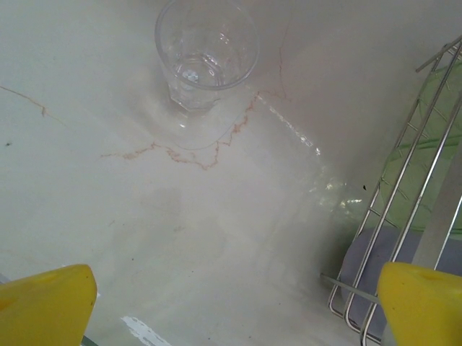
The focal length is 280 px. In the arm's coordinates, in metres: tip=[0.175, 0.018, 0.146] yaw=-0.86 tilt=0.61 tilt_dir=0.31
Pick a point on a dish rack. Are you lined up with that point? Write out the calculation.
Dish rack: at (434, 216)
Spot straight below the gripper: (190, 236)
Gap right in the image: about 0.122 m
Gap up in the image: about 0.015 m
Image right, in the arm's axes = (cos(yaw), sin(yaw)) = (cos(-0.86), sin(-0.86)) = (0.652, -0.758)
Image up, in the arm's axes = (-sin(yaw), cos(yaw)) = (0.758, 0.652)
Move = gap right * image right + gap up * image up = 0.122 * (0.652, -0.758) + 0.015 * (0.758, 0.652) = (0.091, -0.083) m
New position = tip + move = (0.175, 0.018) + (0.091, -0.083) = (0.266, -0.065) m
Length of the move = sqrt(0.091^2 + (-0.083)^2) = 0.123 m
Lined up (within 0.02 m)? 0.123 >= 0.02, so no
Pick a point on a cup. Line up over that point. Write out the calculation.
Cup: at (207, 46)
Spot straight below the gripper: (190, 236)
Gap right in the image: about 0.012 m
Gap up in the image: about 0.157 m
Image right, in the arm's axes = (cos(yaw), sin(yaw)) = (cos(-0.86), sin(-0.86)) = (0.652, -0.758)
Image up, in the arm's axes = (-sin(yaw), cos(yaw)) = (0.758, 0.652)
Move = gap right * image right + gap up * image up = 0.012 * (0.652, -0.758) + 0.157 * (0.758, 0.652) = (0.127, 0.093) m
New position = tip + move = (0.175, 0.018) + (0.127, 0.093) = (0.302, 0.111) m
Length of the move = sqrt(0.127^2 + 0.093^2) = 0.157 m
Lined up already (within 0.02 m)? 0.157 >= 0.02, so no
